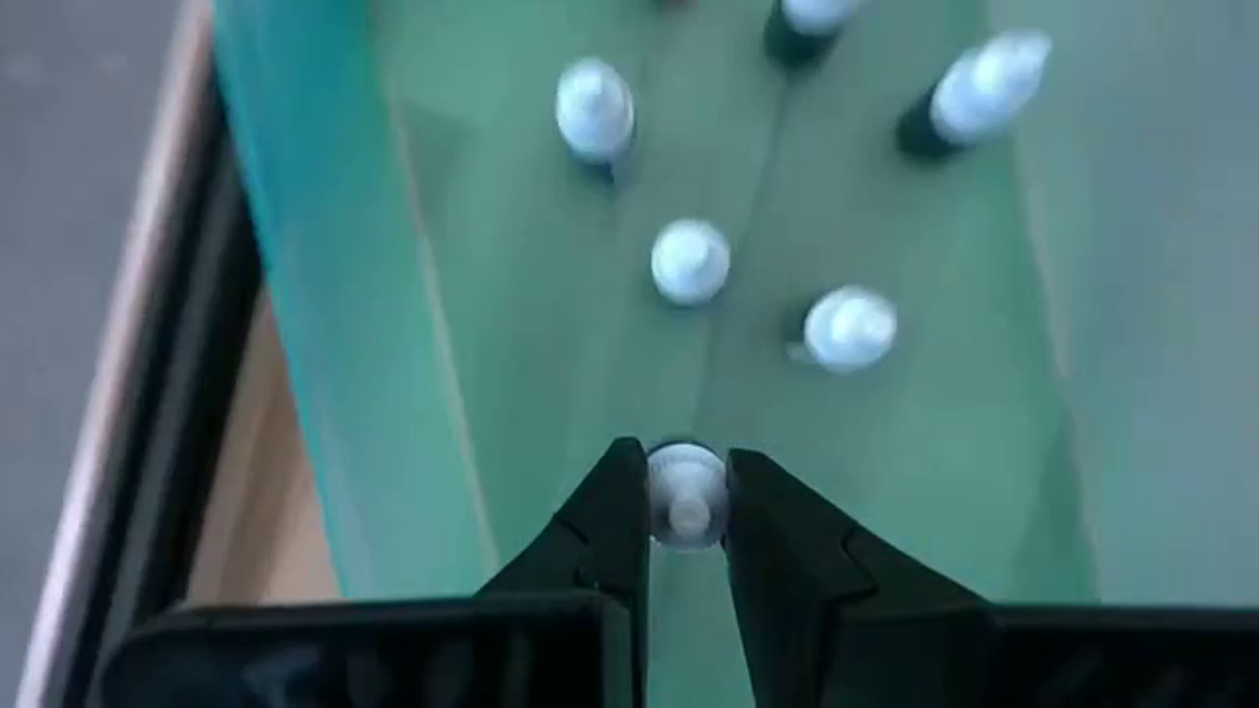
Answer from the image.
Prompt: Judging by the image, how wide do you think the white bottle cap located at (850, 323) is?
Response: Maybe 1.8 cm.

Prompt: Compute the depth of the white bottle cap located at (850, 323) in camera coordinates.
Response: I'd say 13.9 cm.

Prompt: What's the distance to the small white-capped bottle located at (976, 99) from the camera position?
Response: 13.9 cm, roughly.

